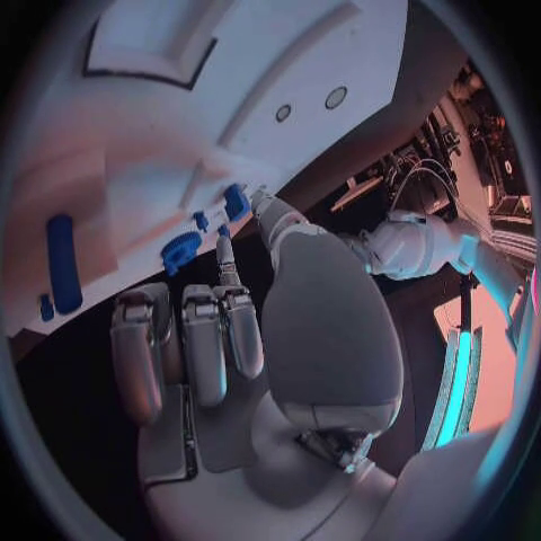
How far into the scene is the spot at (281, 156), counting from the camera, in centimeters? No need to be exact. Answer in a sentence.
From the lens, the spot at (281, 156) is about 14 cm away.
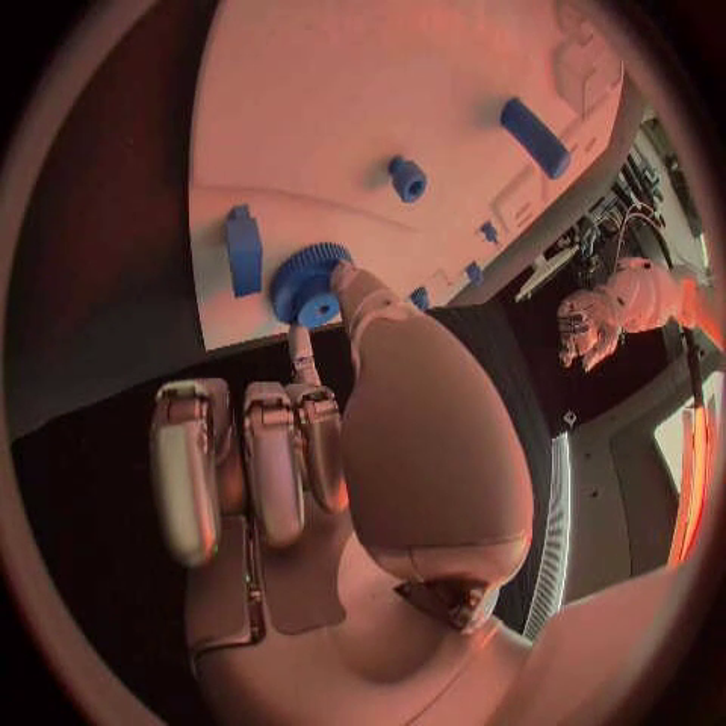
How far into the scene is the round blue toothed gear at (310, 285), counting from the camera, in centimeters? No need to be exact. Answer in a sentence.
From the lens, the round blue toothed gear at (310, 285) is about 12 cm away.
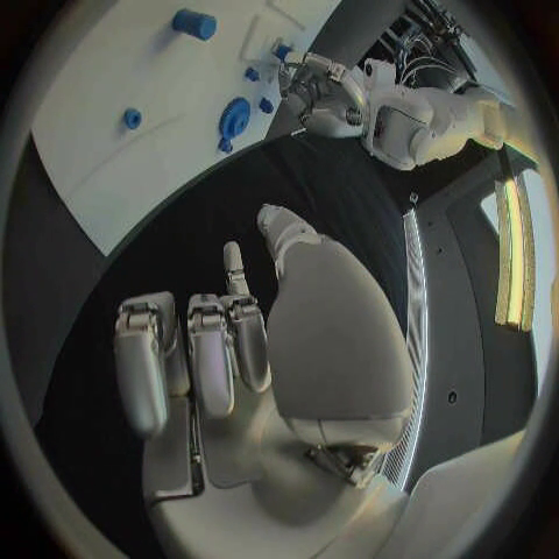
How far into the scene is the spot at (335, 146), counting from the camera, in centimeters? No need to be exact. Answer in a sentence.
From the lens, the spot at (335, 146) is about 141 cm away.
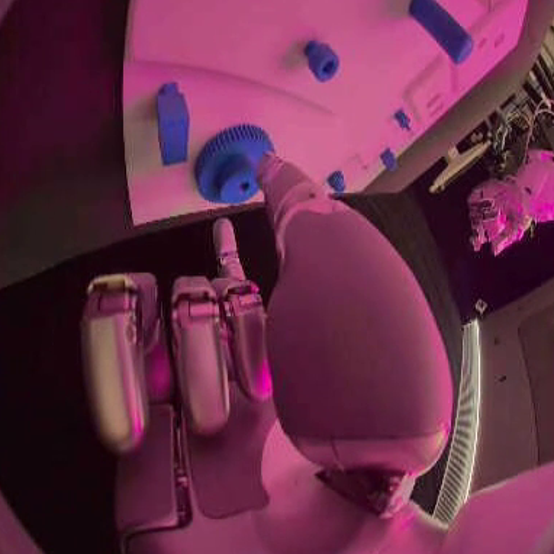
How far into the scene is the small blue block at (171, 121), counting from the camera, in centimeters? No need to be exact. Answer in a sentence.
From the lens, the small blue block at (171, 121) is about 6 cm away.
